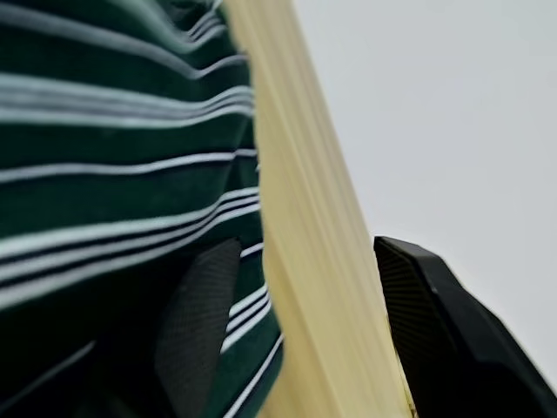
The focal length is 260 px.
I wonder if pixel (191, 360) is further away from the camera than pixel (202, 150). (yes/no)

No.

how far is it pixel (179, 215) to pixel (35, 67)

Estimated: 0.059 m.

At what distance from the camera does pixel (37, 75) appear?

0.075 m or so.

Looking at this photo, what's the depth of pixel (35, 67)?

Close to 0.074 m.

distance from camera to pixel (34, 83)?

It's about 0.074 m away.

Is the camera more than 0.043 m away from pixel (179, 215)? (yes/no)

Yes.

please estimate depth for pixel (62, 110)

The camera is 0.079 m from pixel (62, 110).

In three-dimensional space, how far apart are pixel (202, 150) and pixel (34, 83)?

It's about 0.055 m.

